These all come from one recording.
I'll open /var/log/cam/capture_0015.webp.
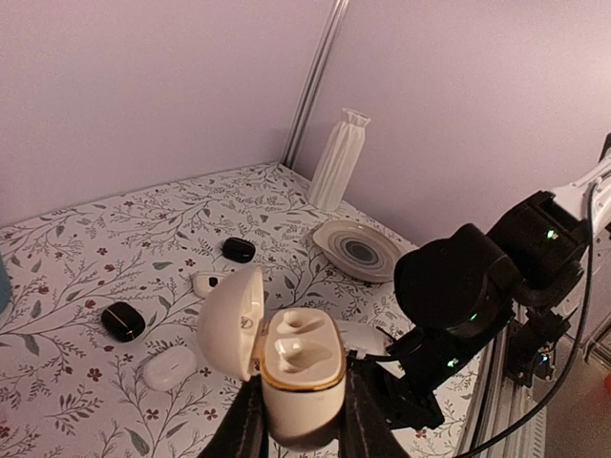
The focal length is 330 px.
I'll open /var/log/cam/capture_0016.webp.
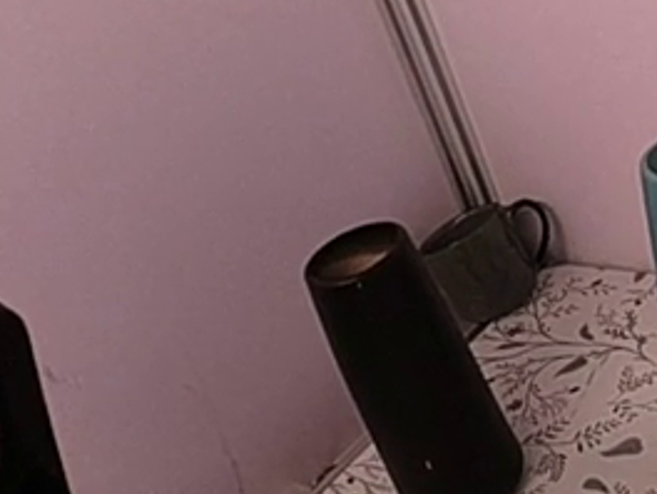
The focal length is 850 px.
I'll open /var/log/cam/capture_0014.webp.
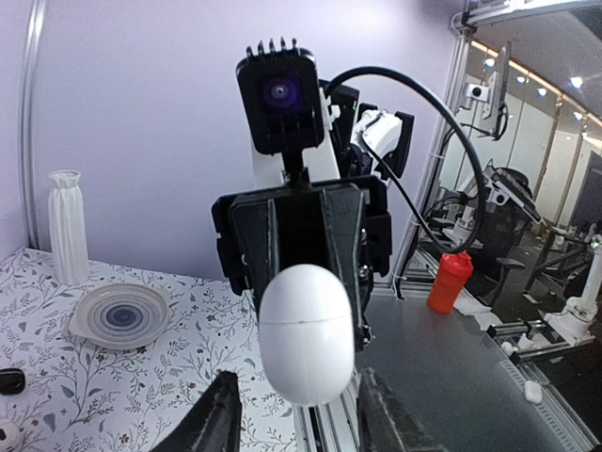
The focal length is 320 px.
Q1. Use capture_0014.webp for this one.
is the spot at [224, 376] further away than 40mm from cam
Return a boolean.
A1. True

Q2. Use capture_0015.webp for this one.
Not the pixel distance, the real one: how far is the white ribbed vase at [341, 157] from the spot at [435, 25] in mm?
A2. Approximately 413mm.

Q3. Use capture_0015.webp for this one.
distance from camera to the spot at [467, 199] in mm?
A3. The depth is 720mm.

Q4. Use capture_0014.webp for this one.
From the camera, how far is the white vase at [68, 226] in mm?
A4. Maybe 530mm.

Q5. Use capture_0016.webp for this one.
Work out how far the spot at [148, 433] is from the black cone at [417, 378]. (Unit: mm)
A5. Roughly 254mm.

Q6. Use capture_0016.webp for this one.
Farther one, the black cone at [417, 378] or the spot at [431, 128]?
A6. The spot at [431, 128].

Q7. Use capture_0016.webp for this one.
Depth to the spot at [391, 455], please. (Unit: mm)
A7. 571mm from the camera.

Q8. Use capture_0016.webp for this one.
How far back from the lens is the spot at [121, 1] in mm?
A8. I'd say 636mm.

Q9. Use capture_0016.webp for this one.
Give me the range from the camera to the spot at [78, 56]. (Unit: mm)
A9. Estimated at 620mm.

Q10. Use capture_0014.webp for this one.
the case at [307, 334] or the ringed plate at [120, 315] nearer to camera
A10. It looks like the case is nearer.

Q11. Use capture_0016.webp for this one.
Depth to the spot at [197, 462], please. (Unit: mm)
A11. The depth is 701mm.

